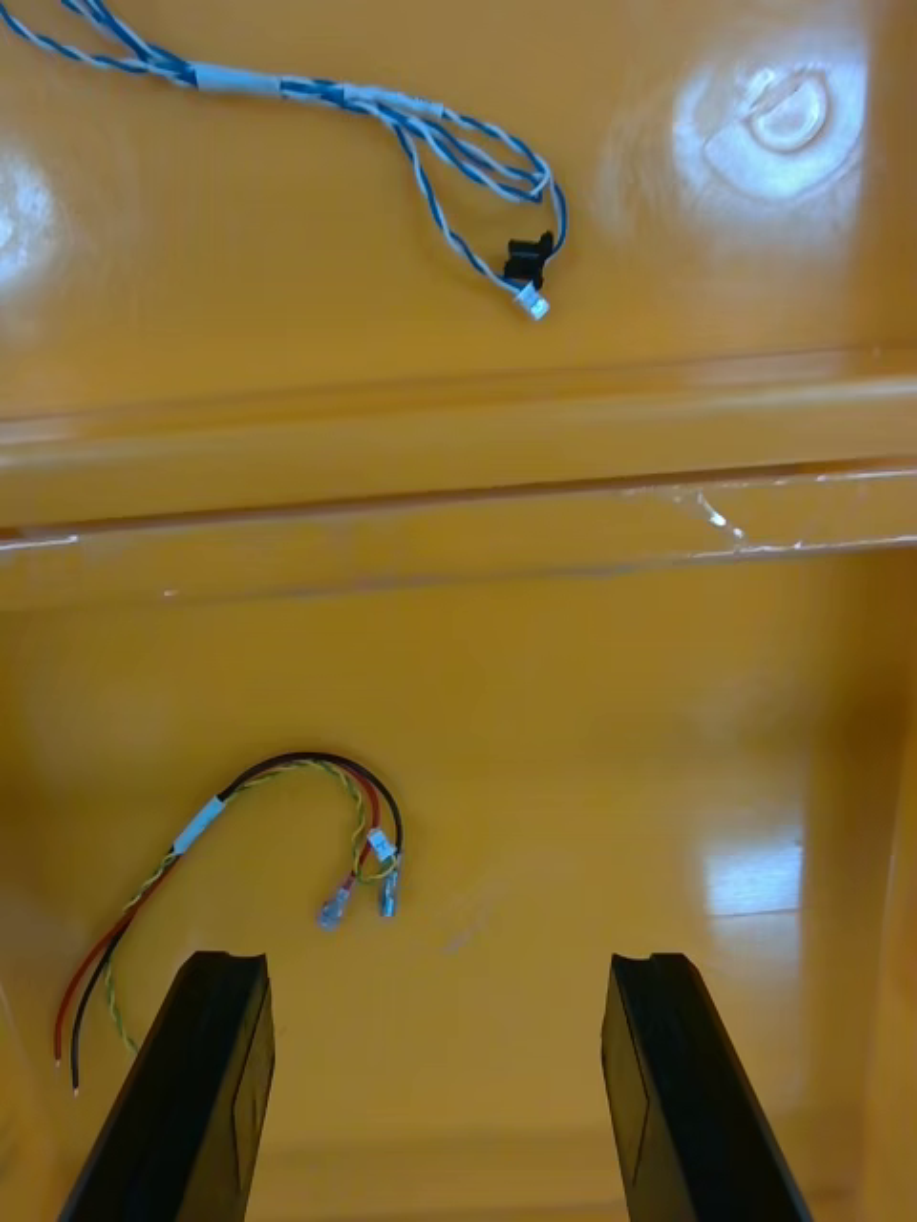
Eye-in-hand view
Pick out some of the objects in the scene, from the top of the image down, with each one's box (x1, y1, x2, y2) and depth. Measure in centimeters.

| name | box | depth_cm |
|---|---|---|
| blue and white cable | [0, 0, 567, 319] | 18.0 |
| yellow plastic bin | [0, 0, 917, 1222] | 21.6 |

